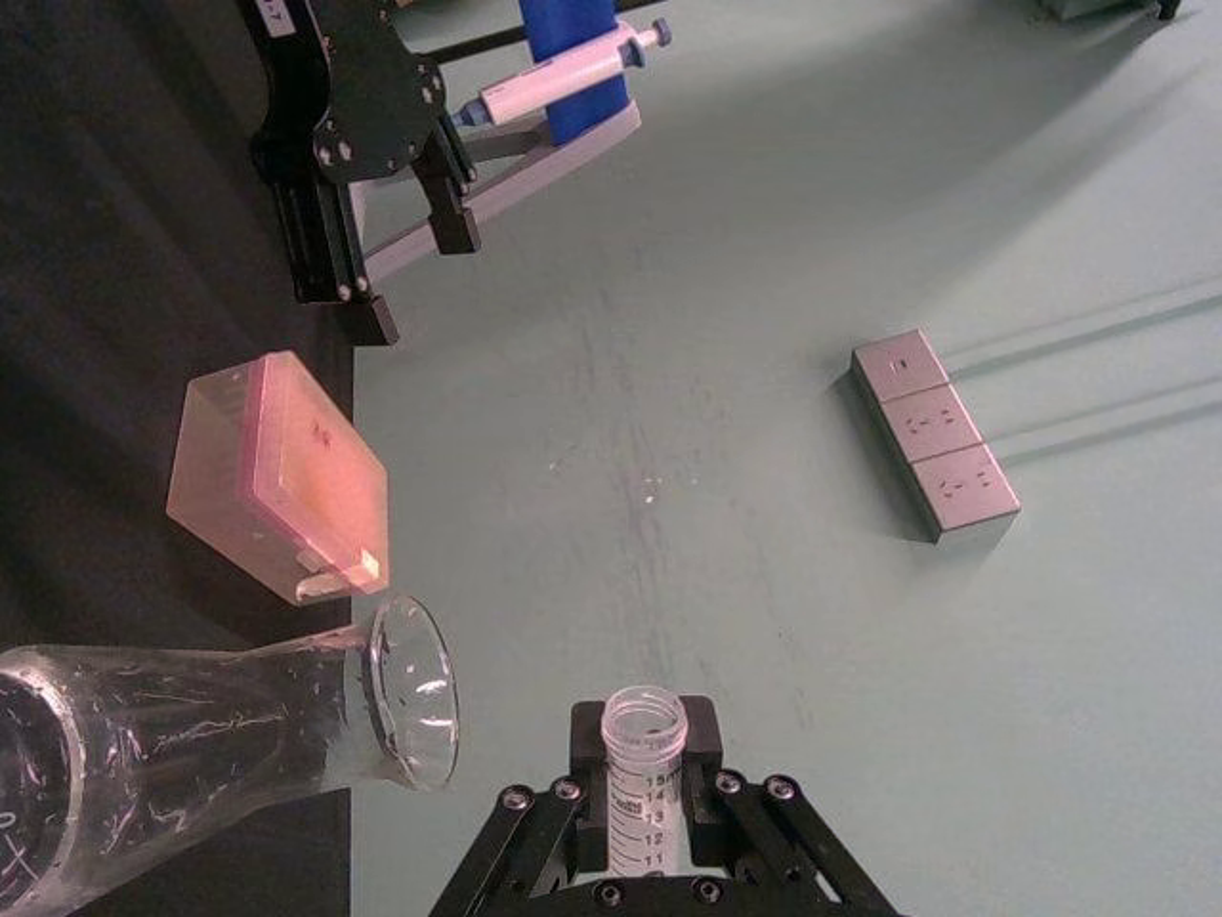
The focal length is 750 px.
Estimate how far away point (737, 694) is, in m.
0.751
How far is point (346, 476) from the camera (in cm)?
39.9
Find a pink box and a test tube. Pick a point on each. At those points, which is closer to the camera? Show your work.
Pink box: at (277, 482), depth ≈ 33.2 cm
Test tube: at (642, 717), depth ≈ 15.2 cm
Comparison: 15.2 < 33.2
Closer: test tube
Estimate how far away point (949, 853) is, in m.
0.647
